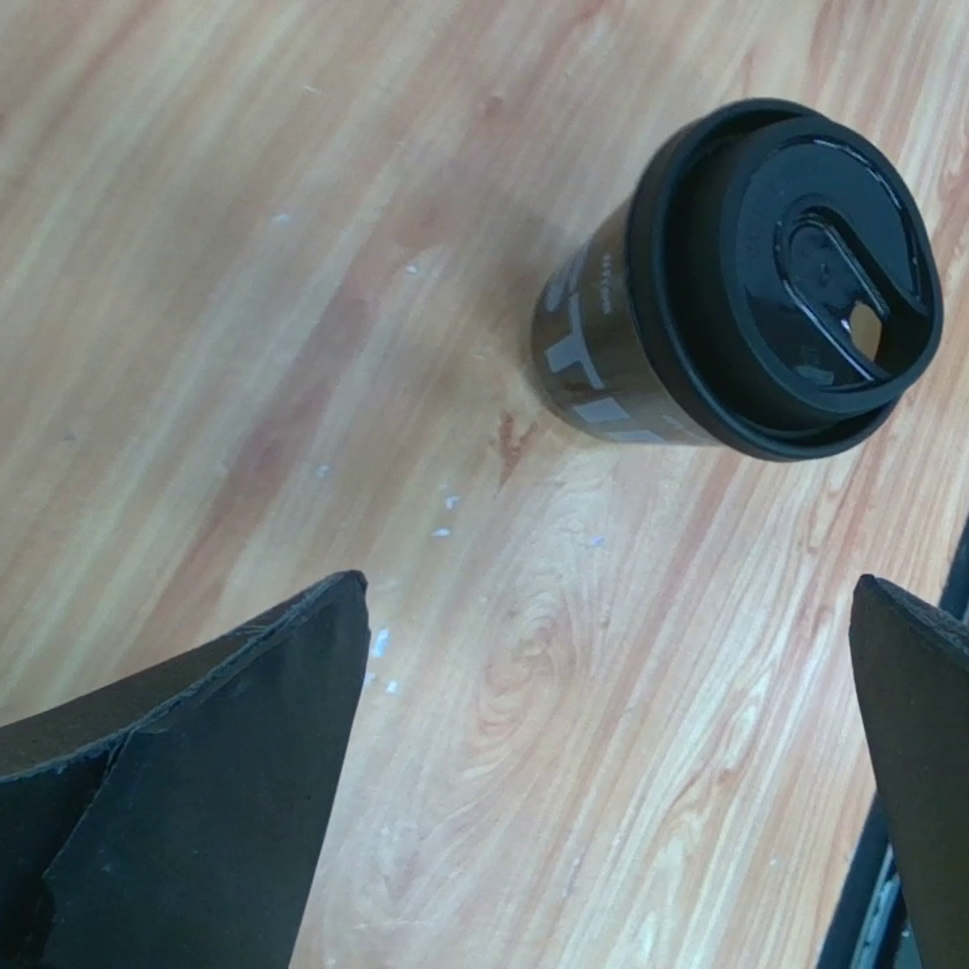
Input: Determine the axial distance between the fingertips and the black round lid at pixel (792, 255). Give it in cm. Number only.
Output: 9.3
Input: How far is the black round lid at pixel (792, 255) laterally from where the fingertips are (cm)?
Output: 4.2 right
